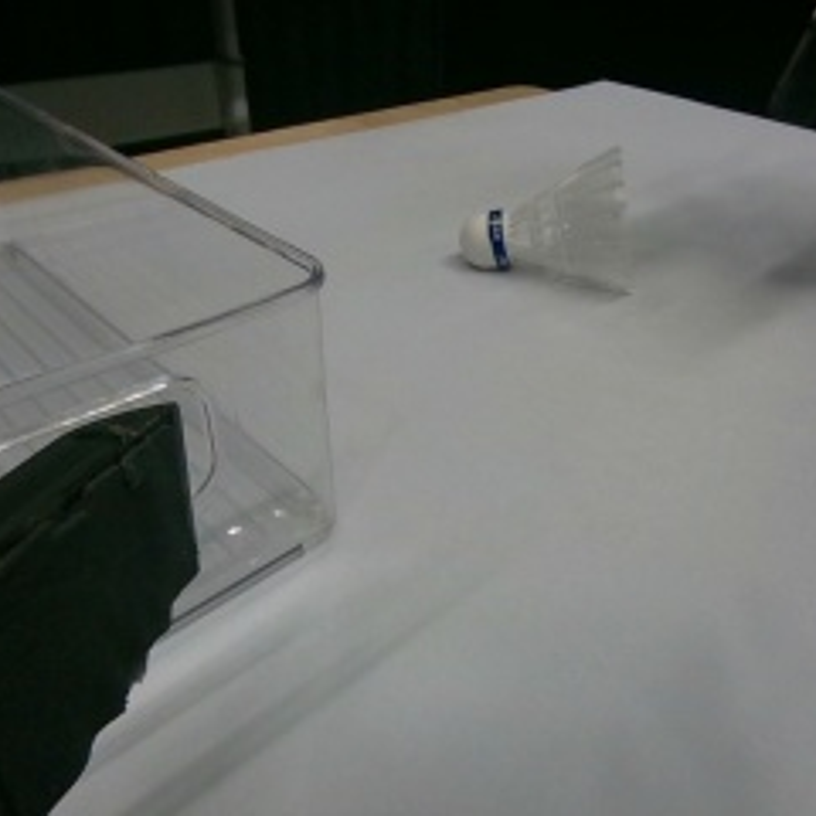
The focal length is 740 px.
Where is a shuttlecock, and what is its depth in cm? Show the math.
Location: (549, 219)
Opposite edges: (467, 219), (623, 219)
Apparent size = 623 - 467 = 156 px
Physical size ≈ 7.3 cm
Distance from the camera = focal length · physical size / apparent size = 740 · 7.3 / 156 = 34.6 cm
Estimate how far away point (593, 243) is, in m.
0.347
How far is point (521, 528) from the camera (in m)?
0.214
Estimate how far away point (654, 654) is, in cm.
18.2
